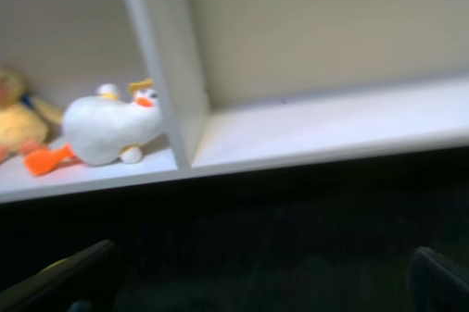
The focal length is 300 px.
Aligning the TCP with the white duck at 108,129 requires a shift to the left.
The white duck at 108,129 lies ahead of the gripper tips, along the gripper axis, by 9in.
